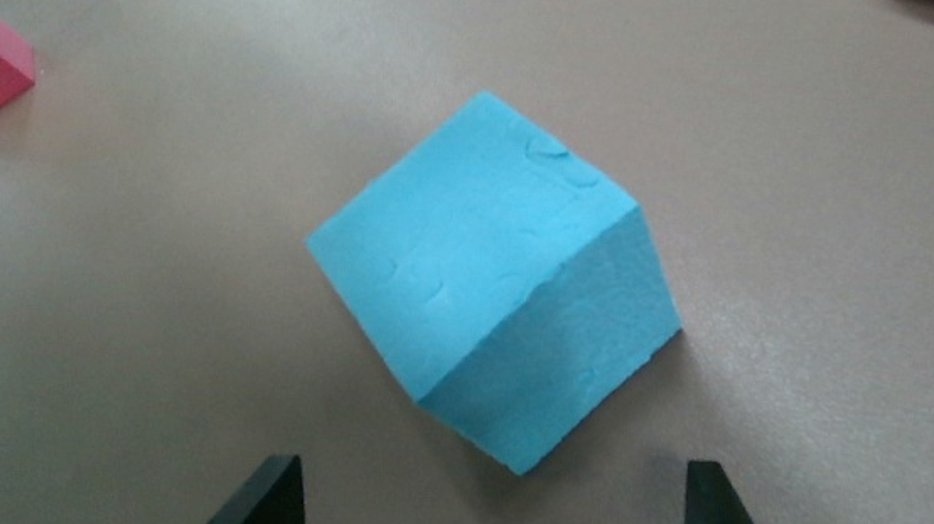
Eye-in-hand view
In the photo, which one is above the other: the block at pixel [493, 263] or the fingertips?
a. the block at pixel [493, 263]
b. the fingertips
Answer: a
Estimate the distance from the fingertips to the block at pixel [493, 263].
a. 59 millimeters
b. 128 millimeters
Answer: a
